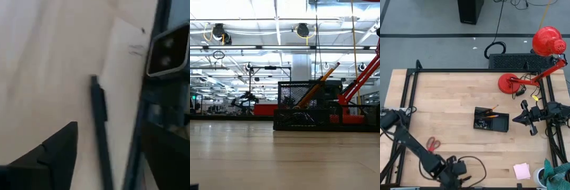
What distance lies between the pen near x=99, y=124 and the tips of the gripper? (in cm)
3.3
